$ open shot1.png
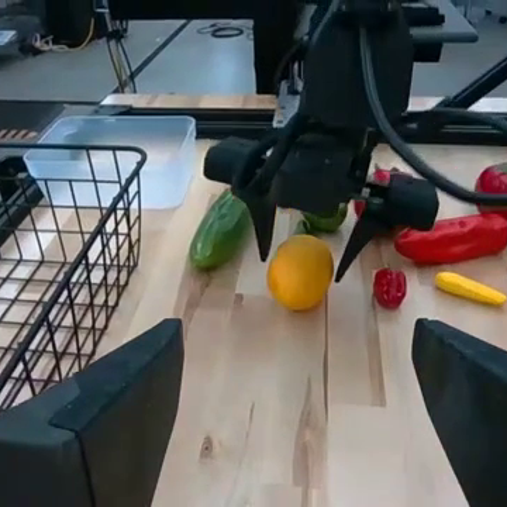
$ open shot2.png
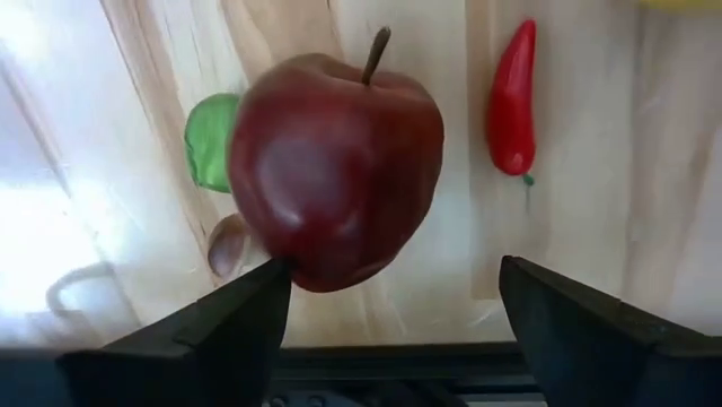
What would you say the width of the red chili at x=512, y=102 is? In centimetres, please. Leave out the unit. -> 1.5
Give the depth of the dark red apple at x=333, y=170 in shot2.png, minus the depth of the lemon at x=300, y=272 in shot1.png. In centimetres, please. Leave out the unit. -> -30.0
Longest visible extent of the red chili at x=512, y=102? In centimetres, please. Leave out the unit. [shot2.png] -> 4.8
